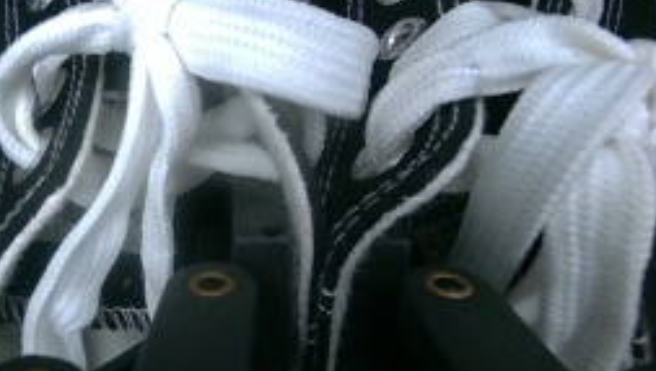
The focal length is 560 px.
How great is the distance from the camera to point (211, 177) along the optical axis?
0.312ft

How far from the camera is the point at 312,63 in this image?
0.088m

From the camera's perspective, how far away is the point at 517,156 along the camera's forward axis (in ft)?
0.292

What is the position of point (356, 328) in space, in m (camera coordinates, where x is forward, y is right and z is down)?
(0.085, 0.004, 0.021)

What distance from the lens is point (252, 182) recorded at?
0.312 ft

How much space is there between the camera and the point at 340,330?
0.278ft

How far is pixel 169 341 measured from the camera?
63mm

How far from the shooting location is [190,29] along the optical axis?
0.281 feet

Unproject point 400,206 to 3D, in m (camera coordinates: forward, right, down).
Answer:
(0.089, 0.011, 0.003)

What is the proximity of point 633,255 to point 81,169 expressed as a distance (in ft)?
0.304

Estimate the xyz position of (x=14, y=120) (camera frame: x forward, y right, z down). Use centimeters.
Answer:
(10.4, -6.3, -1.3)

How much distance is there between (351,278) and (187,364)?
0.031m

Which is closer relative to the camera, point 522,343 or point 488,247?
point 522,343

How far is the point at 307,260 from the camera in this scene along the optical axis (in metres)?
0.086

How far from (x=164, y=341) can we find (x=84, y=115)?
6.0cm

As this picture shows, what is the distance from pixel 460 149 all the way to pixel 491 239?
0.015 m

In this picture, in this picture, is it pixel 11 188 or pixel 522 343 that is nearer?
pixel 522 343

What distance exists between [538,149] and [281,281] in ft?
0.139

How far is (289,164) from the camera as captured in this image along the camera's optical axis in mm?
90

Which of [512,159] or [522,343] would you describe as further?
[512,159]
